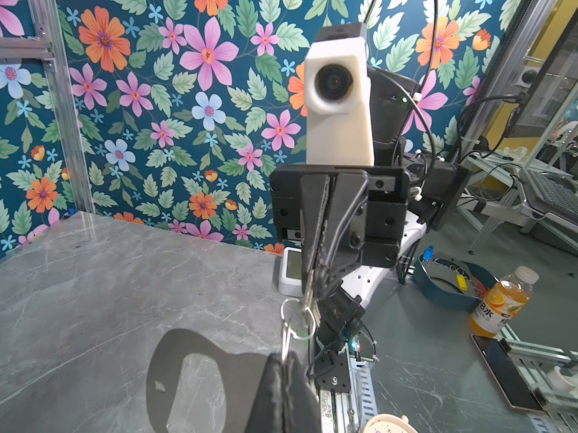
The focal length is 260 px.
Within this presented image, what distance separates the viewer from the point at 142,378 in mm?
441

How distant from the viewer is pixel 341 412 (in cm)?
46.6

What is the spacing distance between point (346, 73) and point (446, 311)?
2.628ft

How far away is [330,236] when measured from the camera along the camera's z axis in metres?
0.143

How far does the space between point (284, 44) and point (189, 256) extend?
54.9 centimetres

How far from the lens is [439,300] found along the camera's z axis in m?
0.744

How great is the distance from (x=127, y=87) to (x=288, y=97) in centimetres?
41.0

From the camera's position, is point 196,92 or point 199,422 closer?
point 199,422

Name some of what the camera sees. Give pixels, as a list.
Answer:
- keys [310, 309]

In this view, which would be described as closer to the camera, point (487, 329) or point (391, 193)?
point (391, 193)

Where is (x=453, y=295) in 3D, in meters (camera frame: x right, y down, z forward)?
(0.454, 0.206, 0.719)

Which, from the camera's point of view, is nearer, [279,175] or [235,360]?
[279,175]

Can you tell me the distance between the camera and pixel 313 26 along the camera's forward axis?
0.569 metres

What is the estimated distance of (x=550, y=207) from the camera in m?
0.506

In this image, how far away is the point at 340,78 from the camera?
5.77 inches

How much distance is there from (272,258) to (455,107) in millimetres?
598

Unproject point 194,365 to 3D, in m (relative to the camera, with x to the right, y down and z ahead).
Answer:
(-0.178, 0.262, 0.479)

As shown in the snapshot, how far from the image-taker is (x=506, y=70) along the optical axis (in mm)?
567
